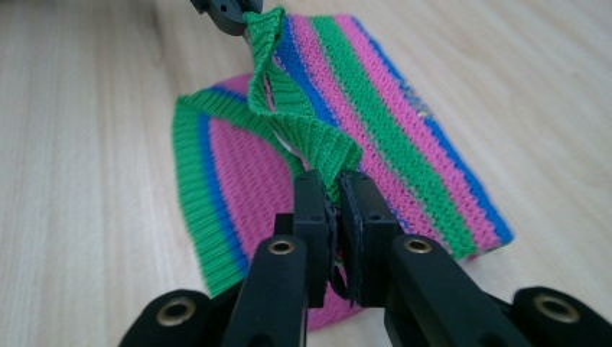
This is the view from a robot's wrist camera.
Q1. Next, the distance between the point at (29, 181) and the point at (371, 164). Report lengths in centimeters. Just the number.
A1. 19.7

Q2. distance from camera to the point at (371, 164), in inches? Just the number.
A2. 6.6

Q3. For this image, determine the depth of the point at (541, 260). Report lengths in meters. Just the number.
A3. 0.165

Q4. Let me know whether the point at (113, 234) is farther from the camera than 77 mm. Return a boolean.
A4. True

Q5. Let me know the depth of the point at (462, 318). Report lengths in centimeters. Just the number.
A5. 5.0

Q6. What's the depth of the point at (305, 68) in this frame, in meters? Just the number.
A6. 0.202

